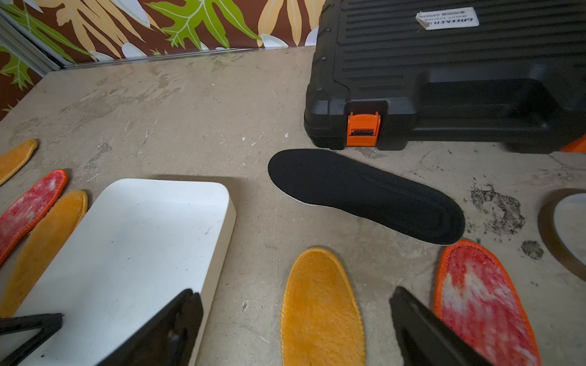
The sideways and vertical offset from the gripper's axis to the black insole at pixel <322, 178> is 3.9 cm to the right and 3.0 cm down.
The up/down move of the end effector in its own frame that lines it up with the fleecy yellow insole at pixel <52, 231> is 10.6 cm down.
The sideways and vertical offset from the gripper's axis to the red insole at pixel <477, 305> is 17.1 cm to the right and 9.3 cm down.
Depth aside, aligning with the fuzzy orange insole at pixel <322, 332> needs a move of 2.9 cm to the right and 12.3 cm down.
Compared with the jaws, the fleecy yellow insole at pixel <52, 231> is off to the left.
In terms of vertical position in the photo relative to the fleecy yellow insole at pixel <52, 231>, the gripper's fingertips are further down.
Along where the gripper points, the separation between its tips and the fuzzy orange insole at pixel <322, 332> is 5.6 cm.
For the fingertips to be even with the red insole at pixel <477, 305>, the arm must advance 6.2 cm.
